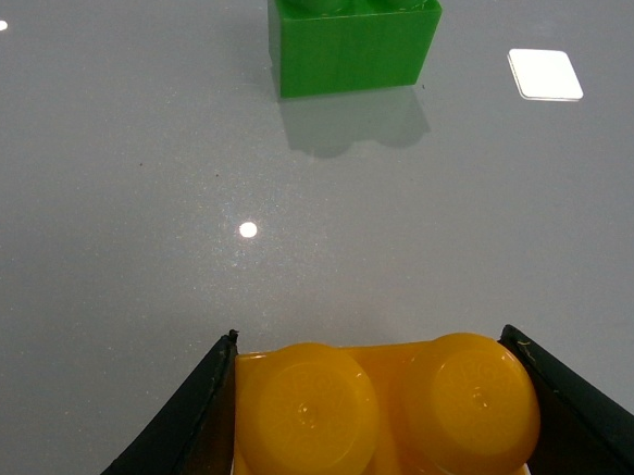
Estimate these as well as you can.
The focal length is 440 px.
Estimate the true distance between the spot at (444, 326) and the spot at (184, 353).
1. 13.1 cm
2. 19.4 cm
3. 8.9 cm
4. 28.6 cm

3

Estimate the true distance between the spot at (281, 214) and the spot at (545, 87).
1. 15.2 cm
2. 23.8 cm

1

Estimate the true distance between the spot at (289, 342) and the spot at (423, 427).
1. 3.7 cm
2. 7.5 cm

2

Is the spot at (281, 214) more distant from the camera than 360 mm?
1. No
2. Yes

1

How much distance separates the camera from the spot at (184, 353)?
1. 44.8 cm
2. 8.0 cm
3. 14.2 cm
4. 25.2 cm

3

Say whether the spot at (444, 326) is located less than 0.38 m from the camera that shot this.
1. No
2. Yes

2

